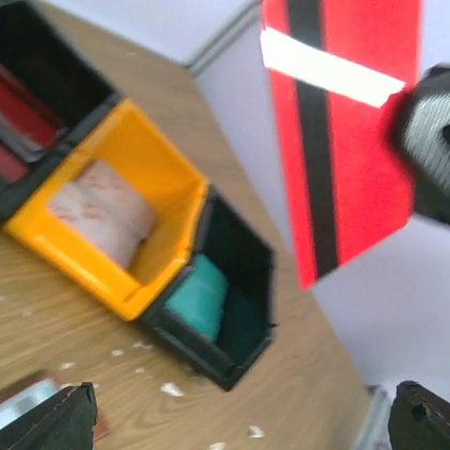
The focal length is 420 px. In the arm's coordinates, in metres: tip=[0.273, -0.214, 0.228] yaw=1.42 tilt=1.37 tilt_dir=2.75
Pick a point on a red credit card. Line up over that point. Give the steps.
Red credit card: pixel (339, 59)
Spot straight below the gripper: left of the image
Gap right in the image: about -0.022 m (measured in the arm's xy plane; from this camera angle, the point appears right of the landing spot)
Gap up in the image: about 0.069 m
Image right, in the arm's axes = (cos(yaw), sin(yaw)) = (cos(1.42), sin(1.42)) = (0.150, 0.989)
Image up, in the arm's axes = (-sin(yaw), cos(yaw)) = (-0.989, 0.150)
Move = gap right * image right + gap up * image up = -0.022 * (0.150, 0.989) + 0.069 * (-0.989, 0.150) = (-0.072, -0.011) m
Goal = tip + move = (0.273, -0.214) + (-0.072, -0.011) = (0.201, -0.225) m
Length of the move = sqrt((-0.072)^2 + (-0.011)^2) = 0.073 m
Lined up before the move (within 0.02 m)? 0.073 >= 0.02, so no
